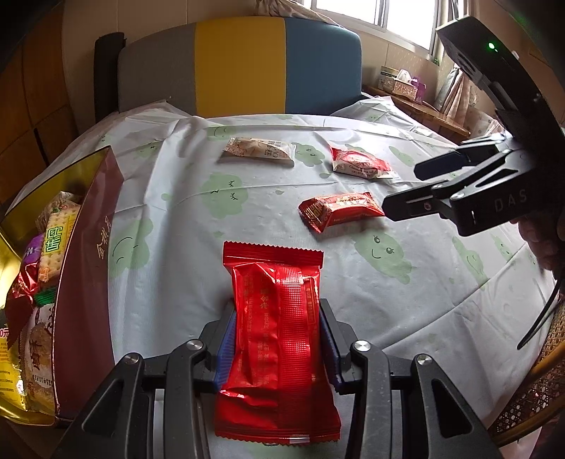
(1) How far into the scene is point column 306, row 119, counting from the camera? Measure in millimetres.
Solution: Point column 306, row 119 lies at roughly 365mm from the camera.
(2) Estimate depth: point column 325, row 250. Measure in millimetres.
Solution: The depth of point column 325, row 250 is 159mm.
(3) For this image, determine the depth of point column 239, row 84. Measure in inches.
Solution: Point column 239, row 84 is at a depth of 27.3in.
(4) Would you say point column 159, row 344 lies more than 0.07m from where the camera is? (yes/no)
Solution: yes
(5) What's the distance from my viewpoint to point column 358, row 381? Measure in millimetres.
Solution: The distance between the lens and point column 358, row 381 is 62mm.
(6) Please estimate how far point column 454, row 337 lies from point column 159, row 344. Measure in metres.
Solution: Between point column 454, row 337 and point column 159, row 344, the distance is 0.203m.
